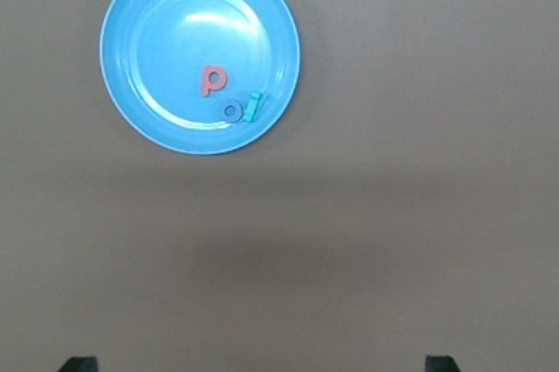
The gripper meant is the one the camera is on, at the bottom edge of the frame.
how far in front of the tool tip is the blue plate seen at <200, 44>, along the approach 412 mm
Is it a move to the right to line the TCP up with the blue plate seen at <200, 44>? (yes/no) no
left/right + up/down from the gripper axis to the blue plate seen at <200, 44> 90 mm left, 143 mm up
